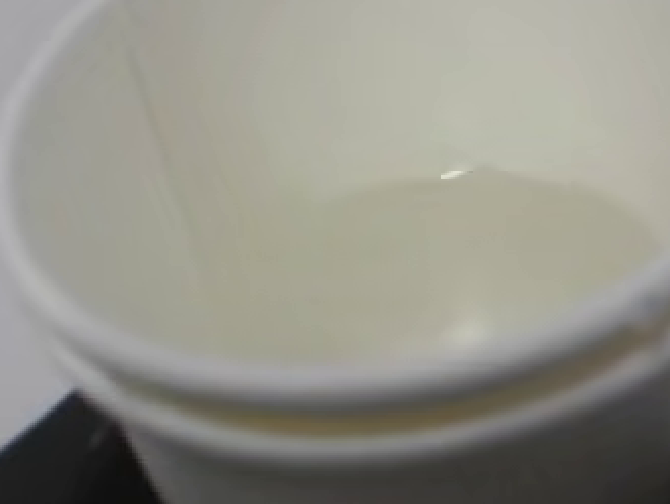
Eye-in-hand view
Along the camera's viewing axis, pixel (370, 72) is 0.12 m out.
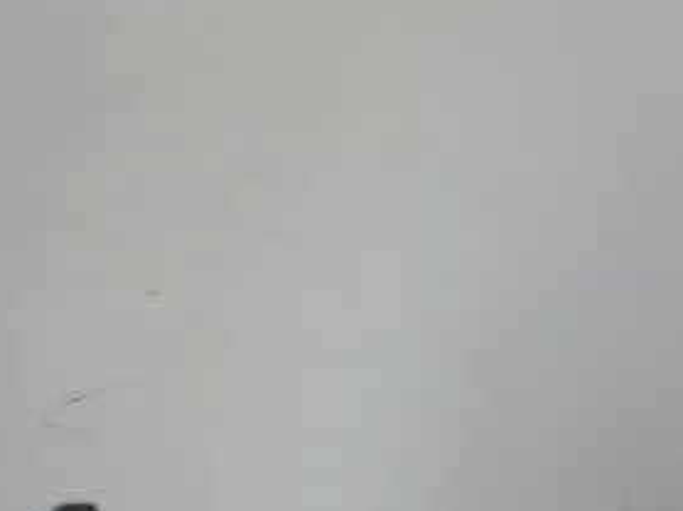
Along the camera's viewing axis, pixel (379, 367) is 0.39 m out.
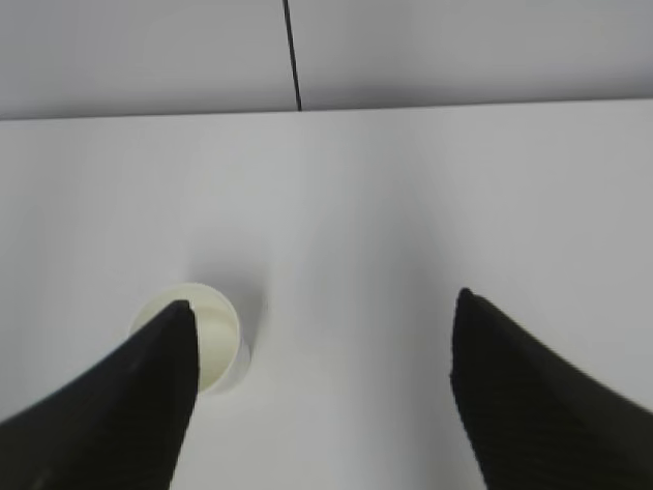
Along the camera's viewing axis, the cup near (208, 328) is 0.40 m out.
